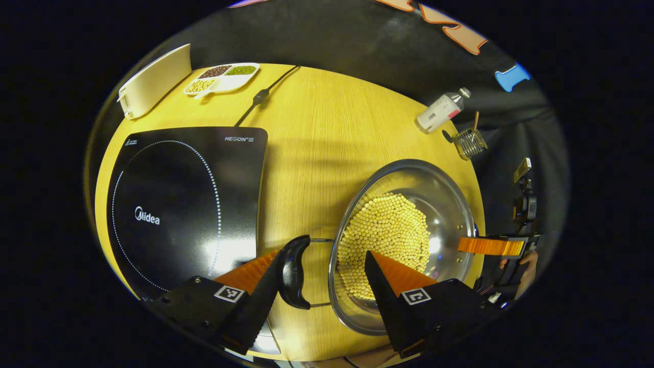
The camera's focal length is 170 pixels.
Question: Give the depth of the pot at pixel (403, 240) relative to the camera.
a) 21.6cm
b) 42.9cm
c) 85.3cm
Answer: a) 21.6cm

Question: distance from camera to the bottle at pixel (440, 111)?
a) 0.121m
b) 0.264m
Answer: b) 0.264m

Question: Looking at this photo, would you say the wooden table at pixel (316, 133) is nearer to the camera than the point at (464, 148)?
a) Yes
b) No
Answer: a) Yes

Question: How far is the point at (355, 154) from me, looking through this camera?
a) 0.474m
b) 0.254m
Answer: b) 0.254m

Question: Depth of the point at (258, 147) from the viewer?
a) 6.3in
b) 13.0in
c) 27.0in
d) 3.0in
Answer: a) 6.3in

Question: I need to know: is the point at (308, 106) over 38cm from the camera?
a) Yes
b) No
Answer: b) No

